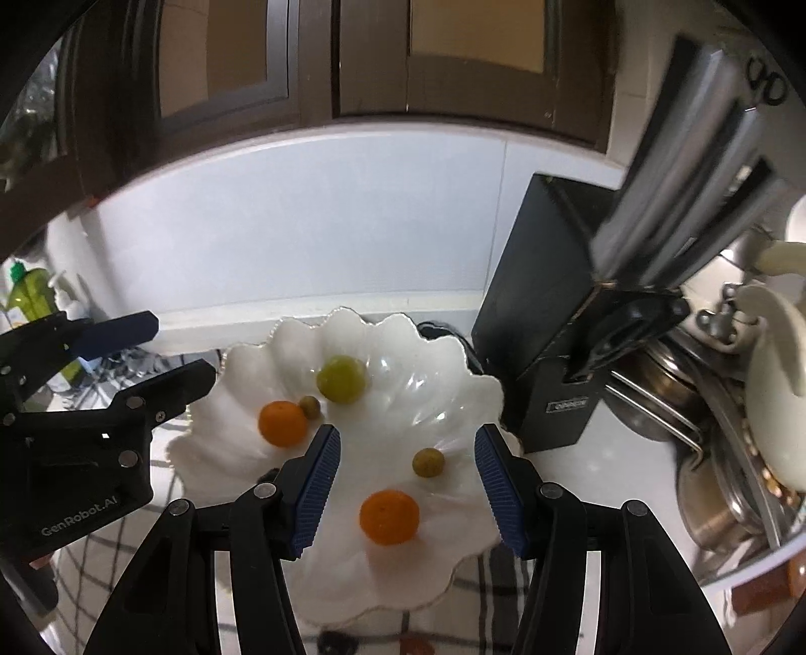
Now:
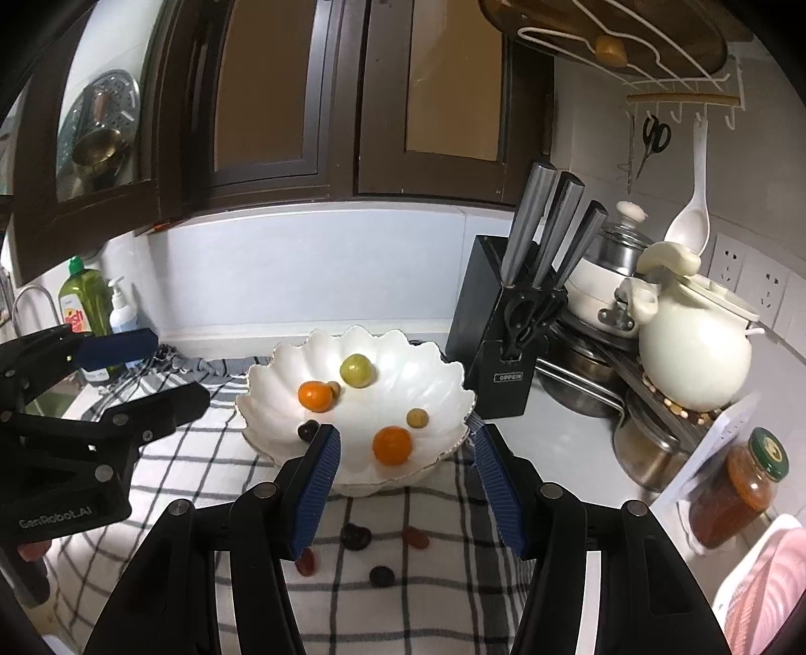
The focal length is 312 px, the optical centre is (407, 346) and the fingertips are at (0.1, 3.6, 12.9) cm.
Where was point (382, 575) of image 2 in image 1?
out of view
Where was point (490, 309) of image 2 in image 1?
[565, 312]
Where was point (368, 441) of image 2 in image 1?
[354, 511]
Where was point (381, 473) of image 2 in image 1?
[373, 562]
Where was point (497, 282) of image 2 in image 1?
[584, 269]
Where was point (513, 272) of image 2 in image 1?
[616, 261]
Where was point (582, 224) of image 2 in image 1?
[741, 193]
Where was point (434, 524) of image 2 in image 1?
[443, 623]
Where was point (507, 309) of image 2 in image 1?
[594, 318]
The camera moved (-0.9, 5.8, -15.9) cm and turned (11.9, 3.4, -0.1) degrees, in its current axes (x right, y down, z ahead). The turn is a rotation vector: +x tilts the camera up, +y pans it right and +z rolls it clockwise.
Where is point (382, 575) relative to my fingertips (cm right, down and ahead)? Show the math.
Same point in image 1: out of view, so can't triangulate
Estimated depth ≈ 21.6 cm
Right of the camera ≈ -2.2 cm
Down from the camera ≈ 19.8 cm
From the fingertips = (right, down, depth) − fingertips = (-2.2, 19.8, 21.6) − (0.1, 3.6, 12.9) = (-2.3, 16.2, 8.7) cm
If I closed now, would that point be between the fingertips? no
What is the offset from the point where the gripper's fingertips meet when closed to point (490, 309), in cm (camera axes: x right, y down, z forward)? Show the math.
Same point in image 1: (565, 312)
Lens distortion: noticeable, but triangulation still works here
Without the rotation = (565, 312) rotated by (-11.9, -3.4, 0.1) degrees = (542, 377)
Disparity in y = 377 − 309 = 68 px
Pixels from centre = 377 − 346 = 31 px
Depth = (focal length × move down − pixels from centre × move ahead) / disparity = (312 × 5.8 − 31 × (-15.9)) / 68 = (1809.6 − (-492.9)) / 68 = 2302.5 / 68 = 33.9 cm
Right of the camera ≈ 9.3 cm
Down from the camera ≈ -4.2 cm
From the fingertips = (right, down, depth) − fingertips = (9.3, -4.2, 33.9) − (0.1, 3.6, 12.9) = (9.2, -7.8, 21.0) cm
If I closed now, would that point be between the fingertips? no
